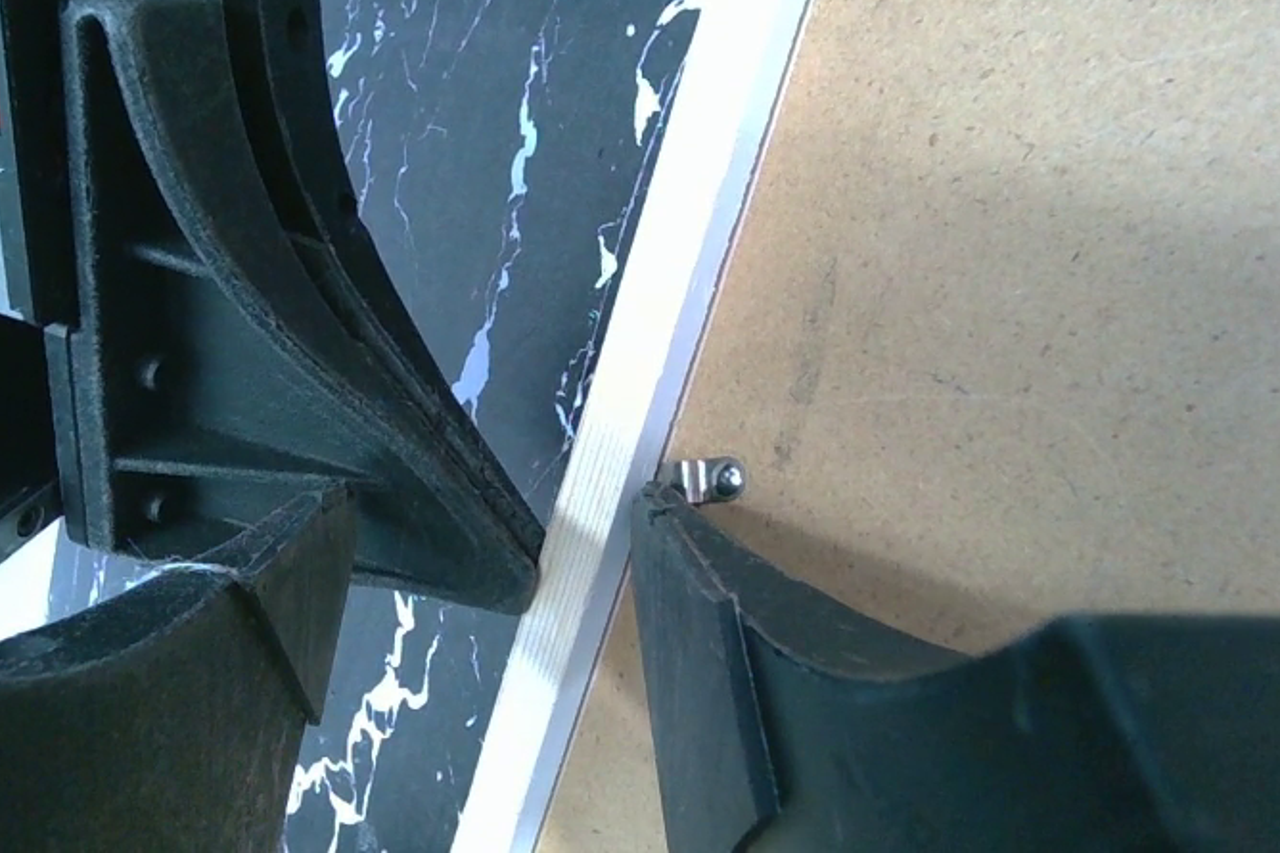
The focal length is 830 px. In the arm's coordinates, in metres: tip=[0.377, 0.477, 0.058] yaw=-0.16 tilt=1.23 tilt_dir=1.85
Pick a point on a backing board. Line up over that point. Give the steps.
Backing board: at (1058, 221)
Where the gripper would land: (486, 499)
Gap right in the picture ≈ 0.087 m
Gap up in the picture ≈ 0.034 m
Picture right, in the arm's axes = (cos(yaw), sin(yaw)) = (cos(-0.16), sin(-0.16)) = (0.987, -0.159)
Picture up, in the arm's axes = (-sin(yaw), cos(yaw)) = (0.159, 0.987)
Move = gap right × picture right + gap up × picture up = 0.087 × (0.987, -0.159) + 0.034 × (0.159, 0.987) = (0.091, 0.020) m
New position = tip + move = (0.377, 0.477) + (0.091, 0.020) = (0.468, 0.497) m
Distance to move = √(0.091² + 0.020²) = 0.093 m
Lined up already (within 0.02 m)? 0.093 ≥ 0.02, so no
